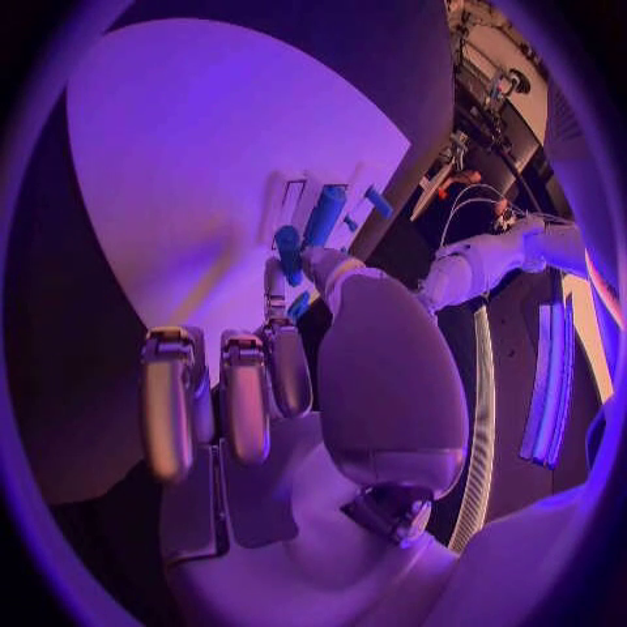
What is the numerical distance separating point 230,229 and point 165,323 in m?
0.080

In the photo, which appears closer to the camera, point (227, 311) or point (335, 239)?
point (227, 311)

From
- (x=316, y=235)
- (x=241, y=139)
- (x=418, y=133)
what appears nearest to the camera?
(x=241, y=139)

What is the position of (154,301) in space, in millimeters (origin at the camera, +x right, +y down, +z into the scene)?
(-106, -6, 94)

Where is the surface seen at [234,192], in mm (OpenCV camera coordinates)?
(-47, -61, 96)

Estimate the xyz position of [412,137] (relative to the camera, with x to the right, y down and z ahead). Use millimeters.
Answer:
(177, -241, 215)

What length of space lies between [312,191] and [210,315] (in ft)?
0.441

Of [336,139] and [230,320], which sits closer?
[336,139]

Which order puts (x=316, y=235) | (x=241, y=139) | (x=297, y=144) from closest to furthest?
(x=241, y=139) < (x=297, y=144) < (x=316, y=235)

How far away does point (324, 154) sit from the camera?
12.8cm

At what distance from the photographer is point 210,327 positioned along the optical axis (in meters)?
0.175

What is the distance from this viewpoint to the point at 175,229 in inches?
3.11

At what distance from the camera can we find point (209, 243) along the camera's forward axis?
10.7cm

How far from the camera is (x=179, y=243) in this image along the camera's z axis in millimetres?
87

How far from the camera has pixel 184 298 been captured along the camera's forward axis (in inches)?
4.67

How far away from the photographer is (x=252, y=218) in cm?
12.4

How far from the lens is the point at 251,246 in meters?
0.145

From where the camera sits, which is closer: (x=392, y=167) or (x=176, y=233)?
(x=176, y=233)

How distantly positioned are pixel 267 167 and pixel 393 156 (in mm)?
232

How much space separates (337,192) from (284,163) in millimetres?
52

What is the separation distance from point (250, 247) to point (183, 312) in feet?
0.241

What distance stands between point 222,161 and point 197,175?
0.049 ft

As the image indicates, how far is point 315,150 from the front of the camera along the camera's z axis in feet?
0.387
